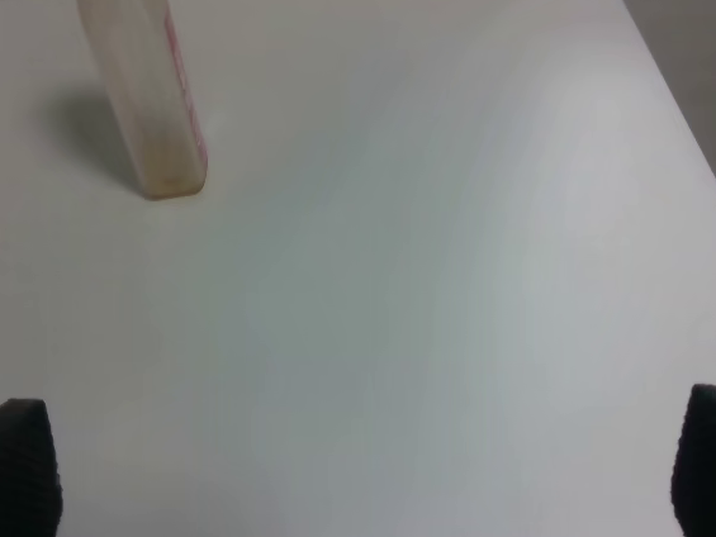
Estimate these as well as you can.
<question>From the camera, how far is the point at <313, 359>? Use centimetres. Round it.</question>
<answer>39 cm</answer>
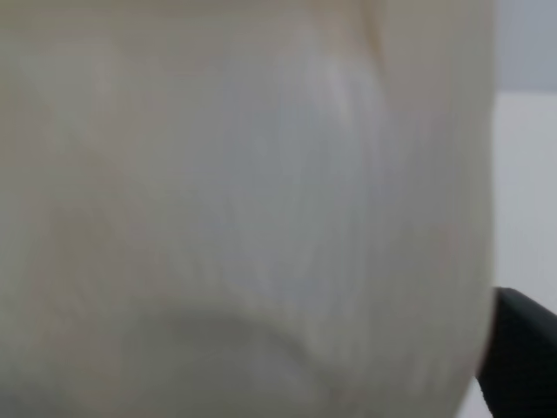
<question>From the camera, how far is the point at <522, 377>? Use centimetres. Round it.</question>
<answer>11 cm</answer>
